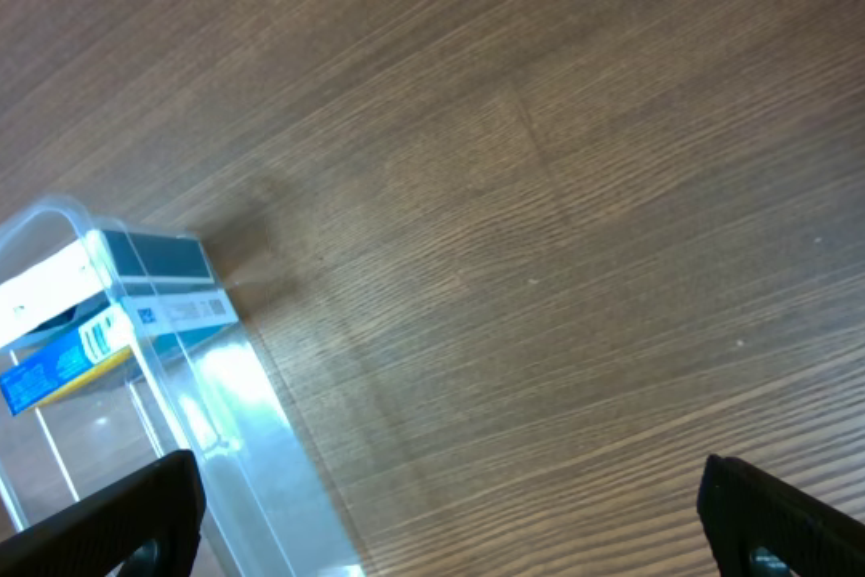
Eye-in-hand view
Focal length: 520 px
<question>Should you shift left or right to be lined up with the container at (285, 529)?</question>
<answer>Hmm, left.</answer>
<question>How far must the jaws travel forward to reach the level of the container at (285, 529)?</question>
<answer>Something like 0.186 metres.</answer>
